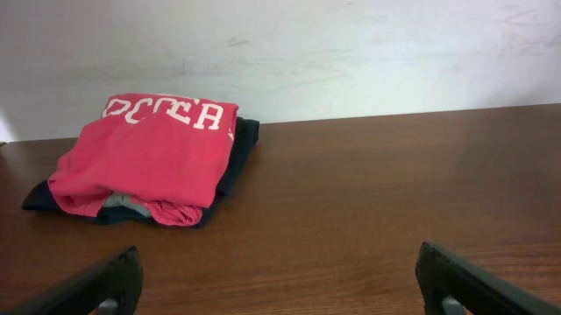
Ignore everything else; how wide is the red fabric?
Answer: My estimate is 20.0 cm.
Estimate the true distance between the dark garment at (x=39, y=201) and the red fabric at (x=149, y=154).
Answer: Roughly 18.9 cm in a straight line.
